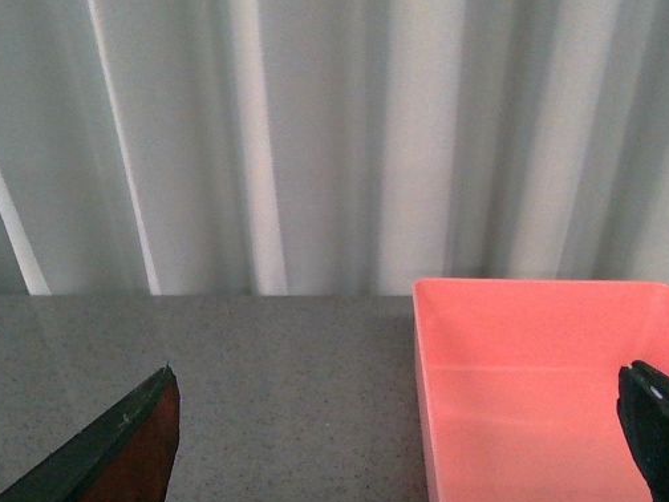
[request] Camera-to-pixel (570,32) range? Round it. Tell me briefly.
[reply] The depth at pixel (570,32) is 52 cm.
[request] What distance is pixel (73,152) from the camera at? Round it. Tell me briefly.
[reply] Pixel (73,152) is at a depth of 65 cm.
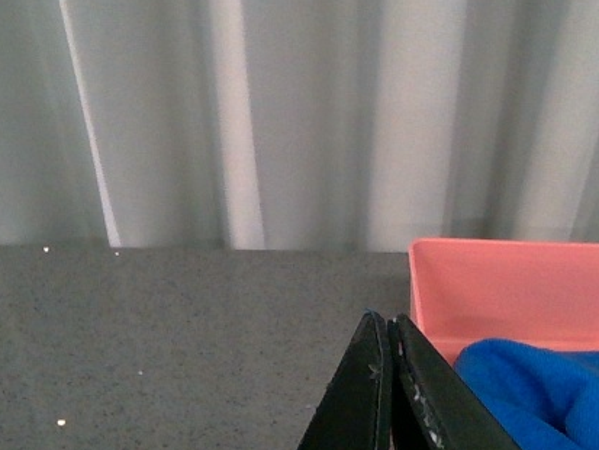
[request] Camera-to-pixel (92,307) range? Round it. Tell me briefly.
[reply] The depth at pixel (92,307) is 60 cm.
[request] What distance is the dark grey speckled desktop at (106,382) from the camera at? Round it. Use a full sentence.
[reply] The dark grey speckled desktop at (106,382) is at a depth of 51 cm.
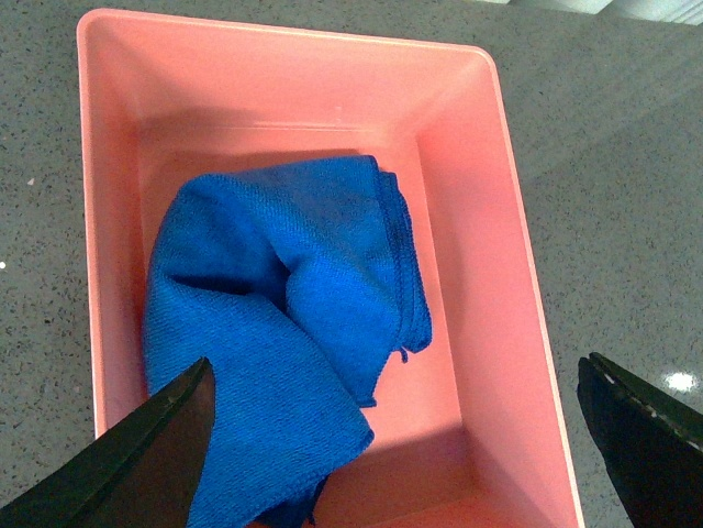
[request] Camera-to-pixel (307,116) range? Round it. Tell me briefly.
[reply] The depth at pixel (307,116) is 35 cm.
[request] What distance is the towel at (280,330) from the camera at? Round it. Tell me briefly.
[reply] The towel at (280,330) is at a depth of 26 cm.
